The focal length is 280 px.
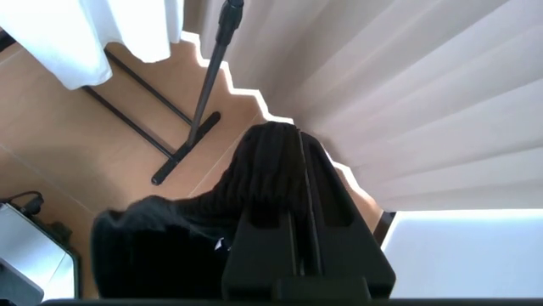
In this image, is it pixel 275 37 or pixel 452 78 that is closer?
pixel 452 78

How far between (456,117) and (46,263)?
1.170m

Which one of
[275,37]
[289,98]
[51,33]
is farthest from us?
[289,98]

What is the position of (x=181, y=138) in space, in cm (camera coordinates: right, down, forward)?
(-37.2, -6.3, 113.5)

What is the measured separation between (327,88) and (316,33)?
0.709ft

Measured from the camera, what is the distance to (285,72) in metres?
1.042

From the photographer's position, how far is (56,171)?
0.948m

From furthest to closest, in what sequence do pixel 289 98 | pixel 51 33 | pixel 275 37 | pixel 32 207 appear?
pixel 289 98 > pixel 275 37 > pixel 32 207 > pixel 51 33

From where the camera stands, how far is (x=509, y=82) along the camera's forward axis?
0.621 m

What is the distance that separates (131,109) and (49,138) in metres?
0.293

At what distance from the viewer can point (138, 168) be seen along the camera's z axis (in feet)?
3.454

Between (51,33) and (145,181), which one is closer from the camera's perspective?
(51,33)

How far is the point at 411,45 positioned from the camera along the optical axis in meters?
0.678

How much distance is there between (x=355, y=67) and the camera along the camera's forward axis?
831 millimetres

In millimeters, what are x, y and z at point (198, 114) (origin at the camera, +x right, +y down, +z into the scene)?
(-212, -114, 797)

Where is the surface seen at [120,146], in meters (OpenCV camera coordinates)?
(-0.579, -0.026, 1.044)

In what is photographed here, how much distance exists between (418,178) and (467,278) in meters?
0.372

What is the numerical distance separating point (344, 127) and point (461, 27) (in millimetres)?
549

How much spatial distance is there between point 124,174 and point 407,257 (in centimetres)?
116.5

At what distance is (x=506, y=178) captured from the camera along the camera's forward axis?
0.842 metres

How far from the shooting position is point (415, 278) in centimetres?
101.5

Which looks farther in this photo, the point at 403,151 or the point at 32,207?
the point at 403,151

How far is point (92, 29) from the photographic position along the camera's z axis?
628 mm
